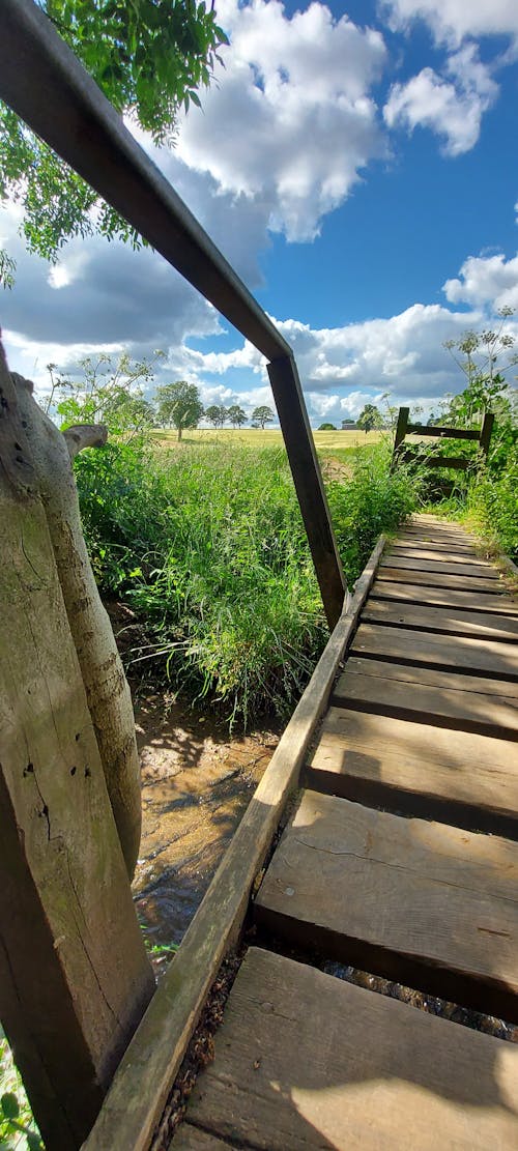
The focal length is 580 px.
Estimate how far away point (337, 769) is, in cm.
184.7
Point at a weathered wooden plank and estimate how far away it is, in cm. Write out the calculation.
Pixel: (441, 579)
Endpoints: (377, 571), (505, 588)
Apparent size = √((505 − 377)² + (588 − 571)²) = 129 px
Actual size ≈ 85.0 cm
Depth = focal length × actual size / apparent size = 580 × 85.0 / 129 = 382.2 cm
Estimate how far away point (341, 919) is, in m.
1.410
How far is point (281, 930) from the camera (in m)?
1.437
